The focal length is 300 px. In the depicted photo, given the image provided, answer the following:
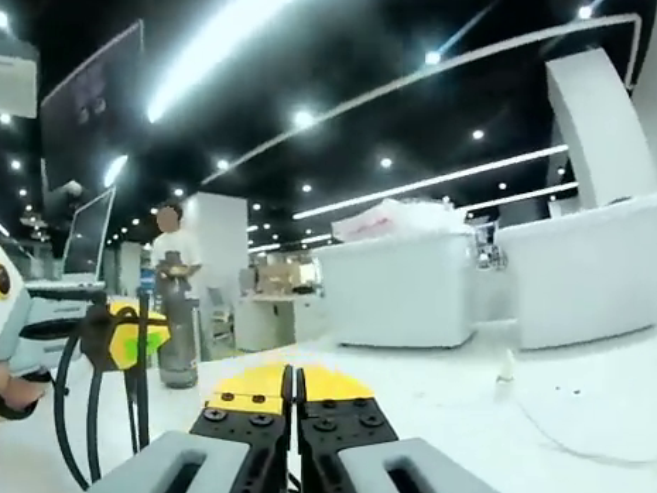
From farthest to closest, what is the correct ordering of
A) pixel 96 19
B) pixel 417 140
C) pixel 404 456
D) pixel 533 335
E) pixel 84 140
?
1. pixel 417 140
2. pixel 96 19
3. pixel 84 140
4. pixel 533 335
5. pixel 404 456

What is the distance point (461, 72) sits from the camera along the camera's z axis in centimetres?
259.8

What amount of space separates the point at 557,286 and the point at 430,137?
399.2cm

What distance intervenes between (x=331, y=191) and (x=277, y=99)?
2634 millimetres

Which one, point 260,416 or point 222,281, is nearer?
point 260,416

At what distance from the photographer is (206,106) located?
300.9 cm

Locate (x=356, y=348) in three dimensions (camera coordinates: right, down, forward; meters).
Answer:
(0.078, 0.272, 0.765)

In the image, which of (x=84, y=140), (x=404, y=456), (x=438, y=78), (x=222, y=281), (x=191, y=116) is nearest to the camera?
(x=404, y=456)

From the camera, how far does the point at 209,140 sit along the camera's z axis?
3712mm

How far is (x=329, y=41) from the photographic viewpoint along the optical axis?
7.362 feet

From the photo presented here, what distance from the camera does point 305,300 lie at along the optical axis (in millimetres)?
3235

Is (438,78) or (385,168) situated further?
(385,168)

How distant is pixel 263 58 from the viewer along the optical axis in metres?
2.40

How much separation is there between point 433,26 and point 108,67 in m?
2.57

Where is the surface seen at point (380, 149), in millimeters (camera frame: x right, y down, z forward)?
(805, -1451, 4281)

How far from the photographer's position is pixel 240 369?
1.940ft

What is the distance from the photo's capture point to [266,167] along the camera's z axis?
4.67m

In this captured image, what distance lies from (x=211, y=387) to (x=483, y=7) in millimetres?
2962

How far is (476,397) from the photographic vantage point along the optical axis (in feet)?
1.12

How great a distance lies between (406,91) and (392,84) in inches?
20.29

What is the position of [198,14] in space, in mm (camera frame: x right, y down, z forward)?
(-953, -1741, 1587)

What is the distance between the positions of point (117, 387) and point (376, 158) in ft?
15.14
